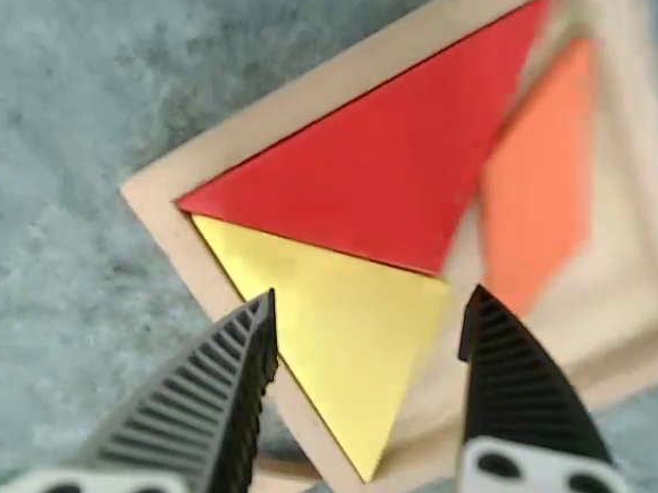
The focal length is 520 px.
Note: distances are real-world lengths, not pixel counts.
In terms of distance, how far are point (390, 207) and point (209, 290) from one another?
50 millimetres

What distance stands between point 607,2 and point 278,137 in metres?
0.07

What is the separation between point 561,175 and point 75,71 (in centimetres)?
11.1

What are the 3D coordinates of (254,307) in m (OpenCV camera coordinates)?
(-0.016, 0.013, 0.112)

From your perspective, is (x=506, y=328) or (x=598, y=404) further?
(x=598, y=404)

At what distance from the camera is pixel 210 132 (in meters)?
0.11

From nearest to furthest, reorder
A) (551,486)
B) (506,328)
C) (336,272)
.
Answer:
(551,486) < (506,328) < (336,272)

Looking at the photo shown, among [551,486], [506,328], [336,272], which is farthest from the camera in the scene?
[336,272]

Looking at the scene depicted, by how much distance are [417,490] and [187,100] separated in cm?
13.0

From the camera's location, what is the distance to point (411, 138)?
0.365 ft

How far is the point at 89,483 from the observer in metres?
0.07

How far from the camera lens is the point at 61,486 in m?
0.07

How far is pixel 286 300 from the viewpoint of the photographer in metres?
0.13

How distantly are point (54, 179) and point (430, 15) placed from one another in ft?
0.31

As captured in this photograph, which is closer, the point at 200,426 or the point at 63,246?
the point at 200,426

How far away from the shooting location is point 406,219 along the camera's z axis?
0.391ft

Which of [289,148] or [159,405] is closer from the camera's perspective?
[159,405]

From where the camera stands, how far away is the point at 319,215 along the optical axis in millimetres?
119

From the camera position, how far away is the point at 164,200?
0.12m

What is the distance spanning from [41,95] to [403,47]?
0.270ft

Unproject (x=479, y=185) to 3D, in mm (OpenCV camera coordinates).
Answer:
(34, -14, 118)

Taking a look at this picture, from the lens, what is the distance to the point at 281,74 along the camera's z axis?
0.372 feet

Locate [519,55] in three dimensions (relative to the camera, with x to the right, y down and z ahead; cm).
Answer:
(3.8, -3.8, 10.4)
